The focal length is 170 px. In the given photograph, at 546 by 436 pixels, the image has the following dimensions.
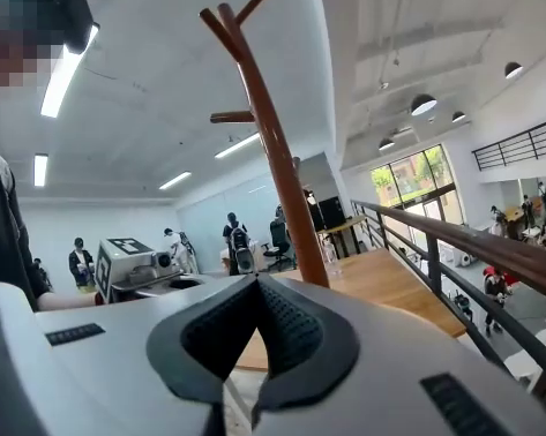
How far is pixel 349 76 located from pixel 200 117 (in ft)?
9.415

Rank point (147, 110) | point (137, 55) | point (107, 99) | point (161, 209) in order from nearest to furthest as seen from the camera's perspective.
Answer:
point (137, 55) → point (107, 99) → point (147, 110) → point (161, 209)

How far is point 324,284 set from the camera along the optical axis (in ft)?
0.677

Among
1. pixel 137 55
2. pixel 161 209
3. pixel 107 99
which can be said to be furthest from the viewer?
pixel 161 209

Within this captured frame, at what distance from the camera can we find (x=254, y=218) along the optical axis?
424.4 centimetres

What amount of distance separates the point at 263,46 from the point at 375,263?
2793 mm

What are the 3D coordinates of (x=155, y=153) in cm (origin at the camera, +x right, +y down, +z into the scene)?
(-282.6, -147.6, 344.1)

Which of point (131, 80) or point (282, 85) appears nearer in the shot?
point (131, 80)

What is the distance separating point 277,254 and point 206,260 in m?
2.091

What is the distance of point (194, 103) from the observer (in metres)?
2.445

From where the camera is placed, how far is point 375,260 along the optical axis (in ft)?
3.948

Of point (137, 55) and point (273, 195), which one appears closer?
point (137, 55)

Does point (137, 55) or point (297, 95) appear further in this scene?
point (297, 95)

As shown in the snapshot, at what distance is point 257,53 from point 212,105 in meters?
1.297

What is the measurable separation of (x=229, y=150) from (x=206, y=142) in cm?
137.2

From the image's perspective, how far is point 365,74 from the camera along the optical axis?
2476 mm

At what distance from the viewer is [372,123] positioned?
4663mm

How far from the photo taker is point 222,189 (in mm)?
4414

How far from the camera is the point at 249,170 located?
4.197 metres

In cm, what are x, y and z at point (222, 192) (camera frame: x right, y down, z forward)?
(-133.8, -67.1, 441.2)

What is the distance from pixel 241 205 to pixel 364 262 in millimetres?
3446

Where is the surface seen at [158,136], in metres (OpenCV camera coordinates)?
(-2.387, -1.650, 2.927)

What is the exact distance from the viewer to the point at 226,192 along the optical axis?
4386 mm
